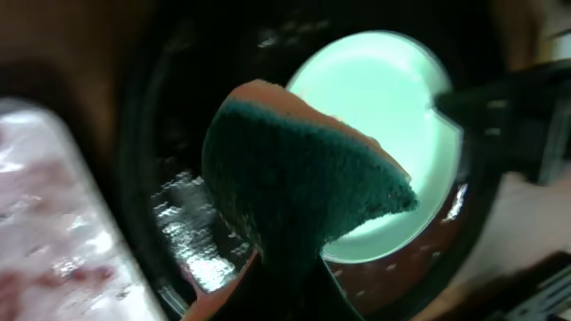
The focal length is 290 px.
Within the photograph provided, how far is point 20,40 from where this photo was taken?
156 mm

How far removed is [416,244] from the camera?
0.976 feet

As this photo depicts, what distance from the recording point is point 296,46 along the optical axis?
8.21 inches

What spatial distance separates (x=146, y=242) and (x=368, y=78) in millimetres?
204

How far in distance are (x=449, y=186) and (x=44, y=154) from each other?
330 mm

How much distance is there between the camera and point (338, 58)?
223 mm

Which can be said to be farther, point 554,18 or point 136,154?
point 554,18

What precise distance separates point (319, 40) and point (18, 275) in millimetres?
243

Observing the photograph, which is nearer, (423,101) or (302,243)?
(302,243)

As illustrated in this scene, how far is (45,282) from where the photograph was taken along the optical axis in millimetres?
172

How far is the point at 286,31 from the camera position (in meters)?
0.204

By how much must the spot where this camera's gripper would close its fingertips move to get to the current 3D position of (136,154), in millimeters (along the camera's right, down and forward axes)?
(-92, -38, 83)

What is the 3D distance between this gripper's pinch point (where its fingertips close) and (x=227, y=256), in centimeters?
13.6

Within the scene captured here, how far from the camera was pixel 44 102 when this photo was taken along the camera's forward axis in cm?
16.4

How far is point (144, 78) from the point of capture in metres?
0.173

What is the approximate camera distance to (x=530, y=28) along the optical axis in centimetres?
30.9

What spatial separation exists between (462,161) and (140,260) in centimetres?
31.1

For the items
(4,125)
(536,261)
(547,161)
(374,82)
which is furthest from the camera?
(536,261)

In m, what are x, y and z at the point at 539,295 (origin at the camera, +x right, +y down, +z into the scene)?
(0.349, 0.186, 0.397)

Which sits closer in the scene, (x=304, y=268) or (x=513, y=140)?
(x=304, y=268)

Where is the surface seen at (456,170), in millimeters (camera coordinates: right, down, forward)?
(177, 10, 302)

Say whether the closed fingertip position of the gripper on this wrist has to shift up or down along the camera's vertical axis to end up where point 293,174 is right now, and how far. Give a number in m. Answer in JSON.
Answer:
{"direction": "up", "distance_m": 0.030}

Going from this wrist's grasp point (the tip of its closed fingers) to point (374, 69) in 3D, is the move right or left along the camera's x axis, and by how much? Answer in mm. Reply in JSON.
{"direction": "right", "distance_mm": 73}

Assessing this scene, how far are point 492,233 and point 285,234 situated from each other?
0.370 meters

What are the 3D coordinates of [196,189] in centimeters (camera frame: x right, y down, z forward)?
(-6.2, 2.0, 19.9)

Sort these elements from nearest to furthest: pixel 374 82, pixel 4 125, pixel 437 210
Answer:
pixel 4 125 → pixel 374 82 → pixel 437 210

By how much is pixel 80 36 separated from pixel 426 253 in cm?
34.6
